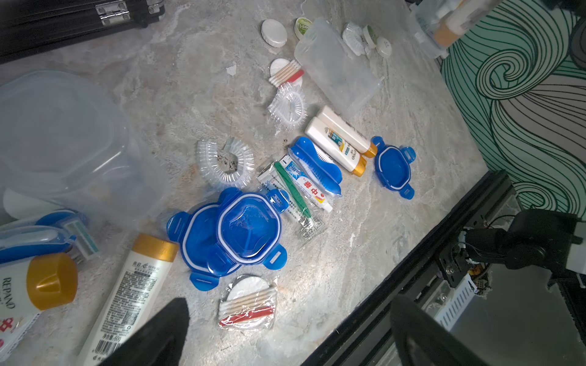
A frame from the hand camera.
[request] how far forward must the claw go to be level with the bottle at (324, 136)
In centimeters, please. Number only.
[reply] 27.0
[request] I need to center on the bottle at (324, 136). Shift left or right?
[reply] right
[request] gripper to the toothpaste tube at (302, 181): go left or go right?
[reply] right
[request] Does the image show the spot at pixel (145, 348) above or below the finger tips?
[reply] below
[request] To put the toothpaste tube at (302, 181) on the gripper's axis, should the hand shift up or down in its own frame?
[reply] down
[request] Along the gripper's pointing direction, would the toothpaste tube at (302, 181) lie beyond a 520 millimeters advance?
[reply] no
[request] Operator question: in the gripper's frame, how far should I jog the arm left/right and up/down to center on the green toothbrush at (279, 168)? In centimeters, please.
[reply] 1.3 to the left / 2.8 down
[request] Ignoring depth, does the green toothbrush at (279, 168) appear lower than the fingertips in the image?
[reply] no
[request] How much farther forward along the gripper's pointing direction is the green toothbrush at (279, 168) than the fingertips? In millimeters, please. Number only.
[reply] 223
